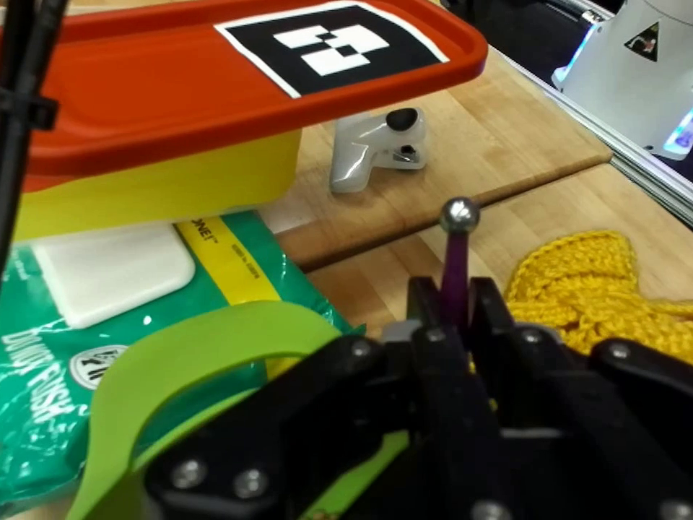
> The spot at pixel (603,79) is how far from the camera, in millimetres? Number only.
588
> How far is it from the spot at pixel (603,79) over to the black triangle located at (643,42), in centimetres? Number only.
5.6
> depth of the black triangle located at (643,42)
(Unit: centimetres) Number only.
54.0
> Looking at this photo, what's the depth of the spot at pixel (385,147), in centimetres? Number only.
37.3
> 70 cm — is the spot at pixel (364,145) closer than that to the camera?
yep
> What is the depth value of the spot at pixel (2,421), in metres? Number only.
0.208
